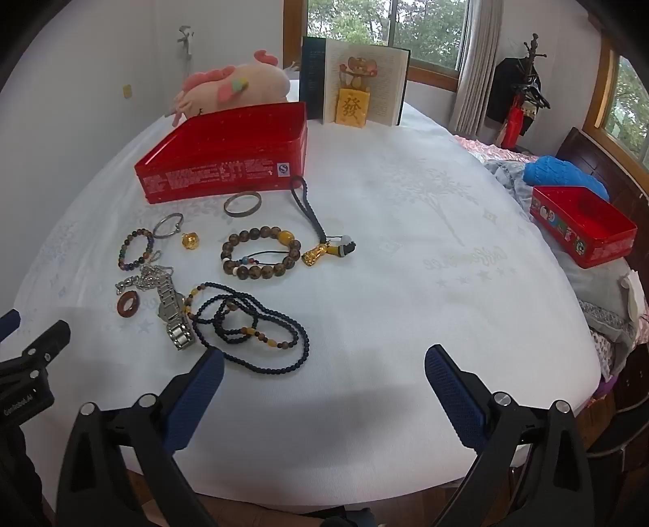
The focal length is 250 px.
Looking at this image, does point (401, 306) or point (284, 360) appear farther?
point (401, 306)

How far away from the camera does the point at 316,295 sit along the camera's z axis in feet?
0.697

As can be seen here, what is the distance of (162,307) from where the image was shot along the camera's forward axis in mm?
198

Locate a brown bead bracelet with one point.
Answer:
[260, 252]

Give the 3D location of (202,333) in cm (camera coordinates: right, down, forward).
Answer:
(-10.1, 4.8, 18.7)

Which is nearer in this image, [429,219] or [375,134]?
[429,219]

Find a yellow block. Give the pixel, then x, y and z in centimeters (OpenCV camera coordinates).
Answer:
[353,108], at (6.7, -37.7, 46.2)

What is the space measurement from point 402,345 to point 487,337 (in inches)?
3.45

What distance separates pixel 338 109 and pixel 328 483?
0.627 metres

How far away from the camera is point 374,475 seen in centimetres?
12.4

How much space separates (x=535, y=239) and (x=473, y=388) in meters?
0.357

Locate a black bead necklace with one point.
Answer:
[260, 328]

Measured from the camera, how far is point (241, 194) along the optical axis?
0.306 m

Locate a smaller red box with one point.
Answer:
(584,227)

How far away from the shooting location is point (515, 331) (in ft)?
0.617

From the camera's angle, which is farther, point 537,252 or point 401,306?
point 537,252

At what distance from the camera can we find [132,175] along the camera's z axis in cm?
38.2

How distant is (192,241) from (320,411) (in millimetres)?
214

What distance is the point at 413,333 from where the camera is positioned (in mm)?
190

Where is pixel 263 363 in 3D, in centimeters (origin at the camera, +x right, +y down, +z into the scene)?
(-4.5, 6.5, 17.5)

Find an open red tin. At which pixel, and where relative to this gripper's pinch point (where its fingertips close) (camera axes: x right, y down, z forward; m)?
(221, 172), offset (-0.133, -0.170, 0.153)

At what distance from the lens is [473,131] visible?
169.6 cm
